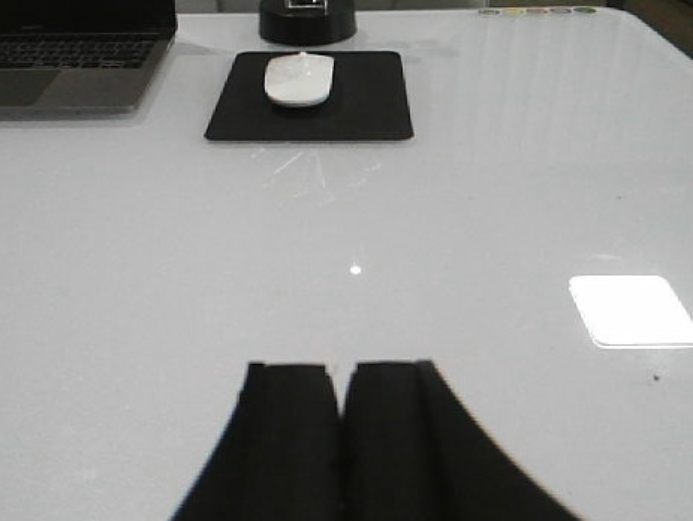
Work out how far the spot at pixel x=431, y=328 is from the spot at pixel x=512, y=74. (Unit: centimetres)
38.7 cm.
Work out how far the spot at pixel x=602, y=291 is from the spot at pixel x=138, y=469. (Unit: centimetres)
25.6 cm.
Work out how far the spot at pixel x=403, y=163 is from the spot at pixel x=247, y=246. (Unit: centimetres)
14.9 cm.
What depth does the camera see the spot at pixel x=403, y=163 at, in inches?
21.1 in.
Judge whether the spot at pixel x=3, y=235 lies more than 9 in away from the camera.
Yes.
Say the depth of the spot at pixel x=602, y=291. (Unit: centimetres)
40.8 cm.
